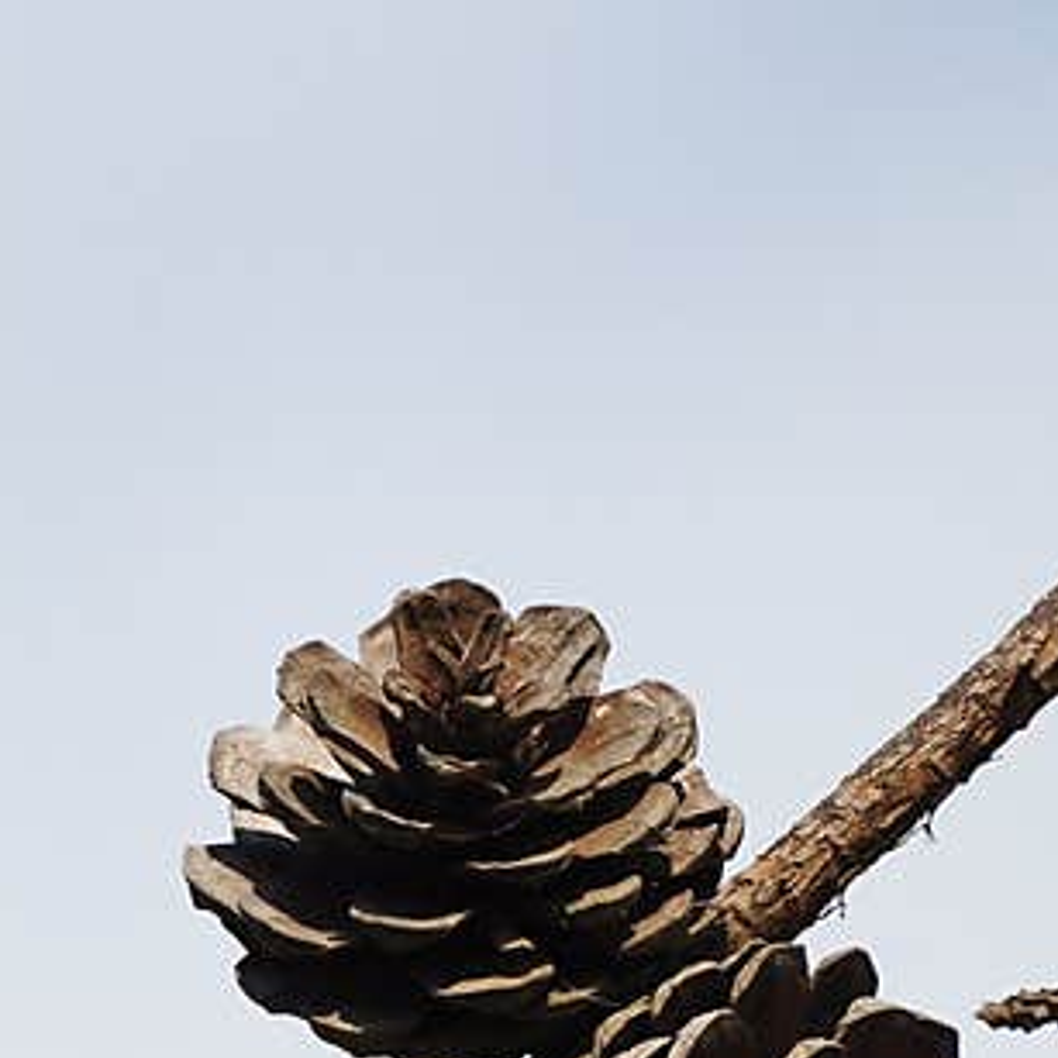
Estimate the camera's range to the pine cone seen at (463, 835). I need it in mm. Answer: 563 millimeters
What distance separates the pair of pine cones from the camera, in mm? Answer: 546 millimeters
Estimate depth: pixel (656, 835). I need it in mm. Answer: 555 millimeters
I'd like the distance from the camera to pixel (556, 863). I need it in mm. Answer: 554 millimeters
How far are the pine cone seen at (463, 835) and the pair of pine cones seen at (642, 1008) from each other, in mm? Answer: 31 millimeters
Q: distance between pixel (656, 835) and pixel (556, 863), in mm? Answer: 11 millimeters
